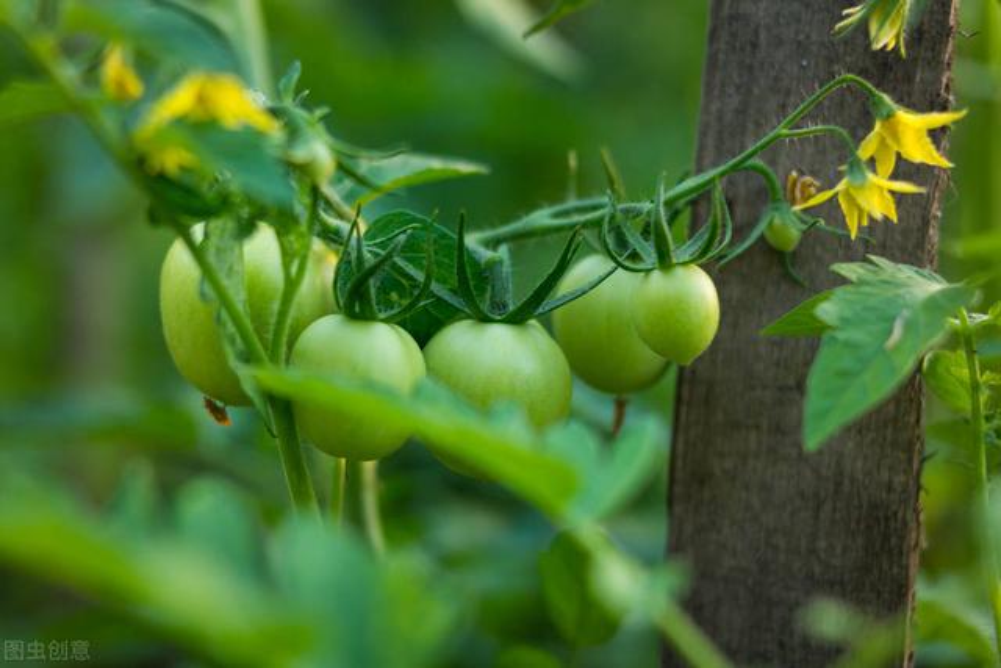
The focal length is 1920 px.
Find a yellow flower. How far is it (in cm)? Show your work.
Location: (210, 104)
Endpoints: (154, 104), (277, 121)
Size in the image = sqrt((277 - 154)^2 + (121 - 104)^2) = 124 px
Real size ≈ 2.6 cm
Depth = focal length * real size / size in the image = 1920 * 2.6 / 124 = 40.3 cm
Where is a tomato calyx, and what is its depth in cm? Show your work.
Location: (504, 283)
Endpoints: (455, 285), (613, 271)
Size in the image = sqrt((613 - 455)^2 + (285 - 271)^2) = 159 px
Real size ≈ 3.8 cm
Depth = focal length * real size / size in the image = 1920 * 3.8 / 159 = 45.9 cm
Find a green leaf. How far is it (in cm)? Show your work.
Location: (443, 432)
Endpoints: (255, 369), (577, 482)
Size in the image = sqrt((577 - 255)^2 + (482 - 369)^2) = 341 px
Real size ≈ 6.3 cm
Depth = focal length * real size / size in the image = 1920 * 6.3 / 341 = 35.5 cm
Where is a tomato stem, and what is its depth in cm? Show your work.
Location: (681, 190)
Endpoints: (471, 240), (878, 93)
Size in the image = sqrt((878 - 471)^2 + (240 - 93)^2) = 433 px
Real size ≈ 11.3 cm
Depth = focal length * real size / size in the image = 1920 * 11.3 / 433 = 50.1 cm
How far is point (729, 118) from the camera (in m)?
0.52
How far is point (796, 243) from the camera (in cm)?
50.7
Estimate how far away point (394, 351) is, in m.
0.43
